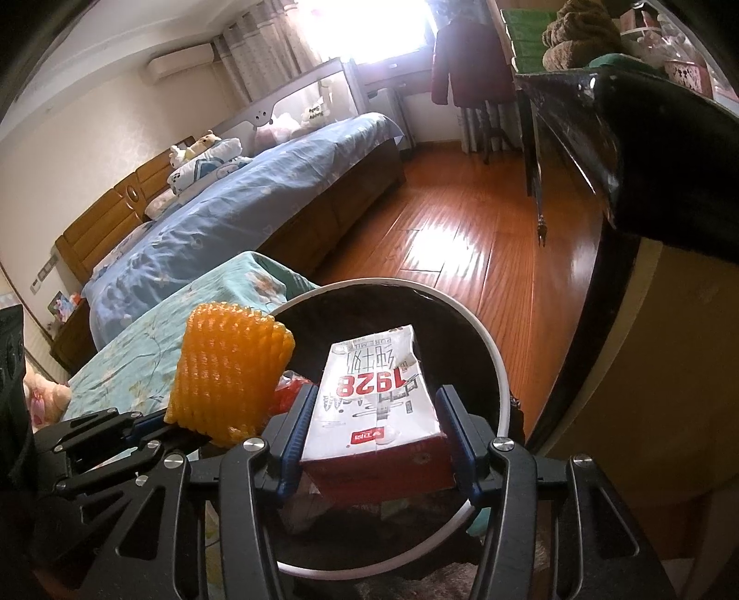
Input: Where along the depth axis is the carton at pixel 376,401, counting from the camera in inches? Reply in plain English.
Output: The carton at pixel 376,401 has a depth from the camera of 4.0 in.
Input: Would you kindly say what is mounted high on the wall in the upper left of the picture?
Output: An air conditioner
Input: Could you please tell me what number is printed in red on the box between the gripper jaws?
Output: 1928
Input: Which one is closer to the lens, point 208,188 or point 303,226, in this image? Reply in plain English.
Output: Between point 303,226 and point 208,188, the nearer to the camera turns out to be point 303,226.
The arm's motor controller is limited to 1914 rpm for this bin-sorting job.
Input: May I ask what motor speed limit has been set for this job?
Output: 1914 rpm
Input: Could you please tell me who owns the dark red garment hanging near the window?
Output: The photo can't show that
